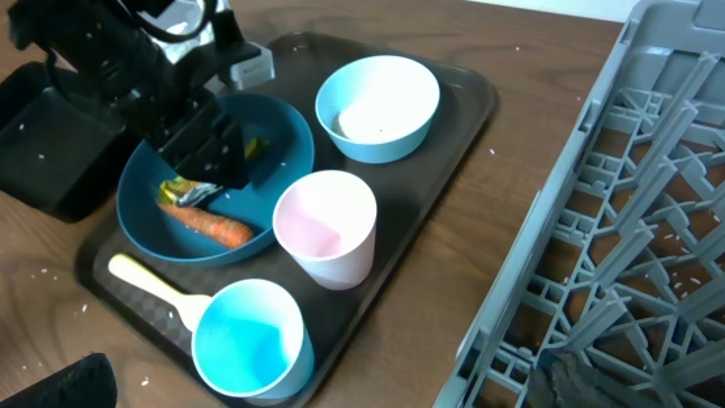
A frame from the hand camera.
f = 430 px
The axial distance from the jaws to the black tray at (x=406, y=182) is 32.3 centimetres.
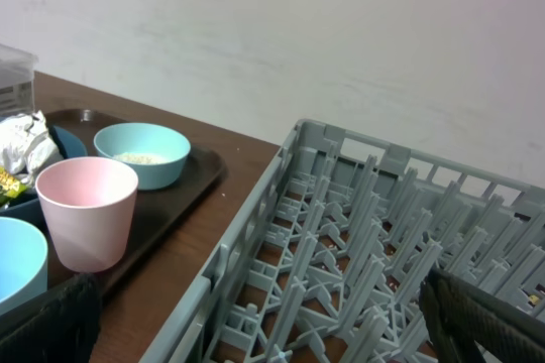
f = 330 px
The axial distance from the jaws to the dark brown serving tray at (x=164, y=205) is 27.7 centimetres.
